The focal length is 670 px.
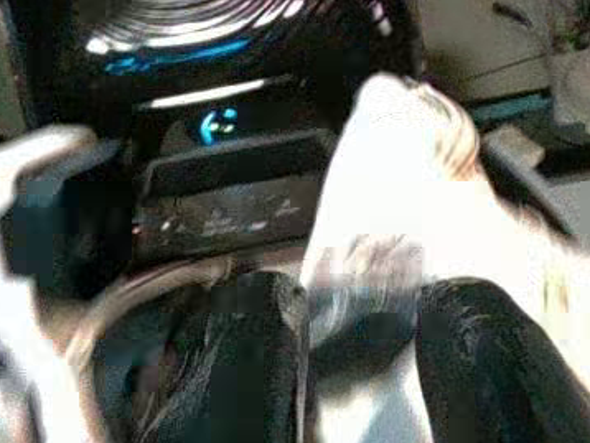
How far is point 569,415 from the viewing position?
6.3 cm

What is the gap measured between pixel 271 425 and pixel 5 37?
2.592ft

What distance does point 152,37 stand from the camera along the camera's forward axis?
74.5 cm

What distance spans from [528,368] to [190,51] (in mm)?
728

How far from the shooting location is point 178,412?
67 millimetres

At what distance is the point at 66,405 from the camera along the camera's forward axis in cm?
18.2

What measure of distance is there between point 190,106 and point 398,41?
0.816ft

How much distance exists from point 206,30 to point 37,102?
212 millimetres

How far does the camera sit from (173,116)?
786 millimetres

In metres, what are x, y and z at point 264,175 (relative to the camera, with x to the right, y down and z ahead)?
(-0.028, -0.044, 0.649)

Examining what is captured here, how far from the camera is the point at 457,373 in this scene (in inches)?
2.96

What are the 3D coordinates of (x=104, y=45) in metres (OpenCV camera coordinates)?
(-0.209, -0.194, 0.750)

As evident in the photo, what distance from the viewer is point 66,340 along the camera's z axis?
0.183 meters

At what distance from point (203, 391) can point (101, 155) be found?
13.9cm

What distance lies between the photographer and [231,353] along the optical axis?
0.073 metres

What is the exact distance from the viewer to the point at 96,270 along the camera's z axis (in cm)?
19.0

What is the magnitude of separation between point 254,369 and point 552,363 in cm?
3.2

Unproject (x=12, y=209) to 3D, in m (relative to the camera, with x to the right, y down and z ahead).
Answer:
(-0.071, -0.003, 0.171)
